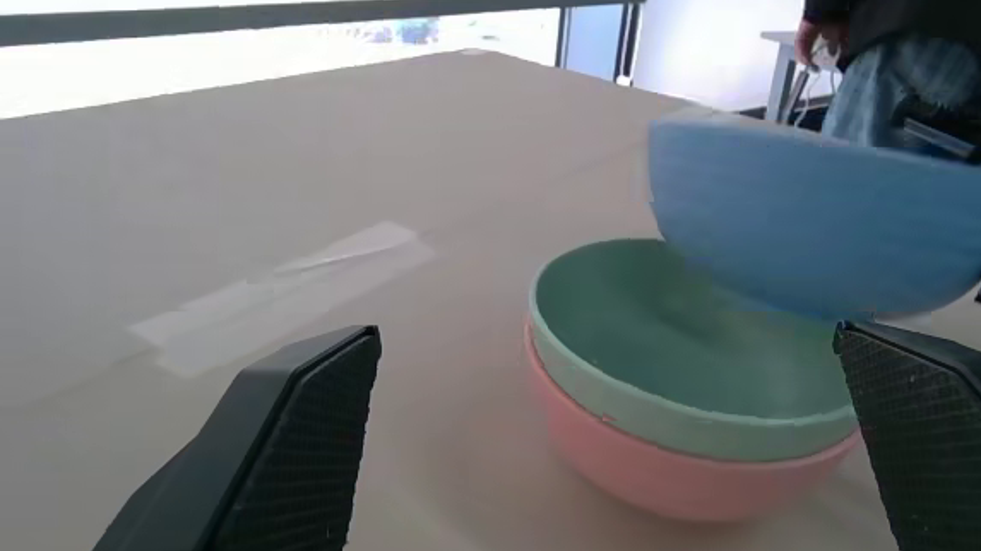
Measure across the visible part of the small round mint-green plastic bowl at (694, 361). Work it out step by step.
Actual size ≈ 12.5 cm
Edge pixels: (535, 284), (848, 436)
Size in the image = √((848 − 535)² + (436 − 284)²) = 348 px
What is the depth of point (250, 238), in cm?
41.6
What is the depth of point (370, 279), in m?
0.39
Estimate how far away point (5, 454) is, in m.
0.25
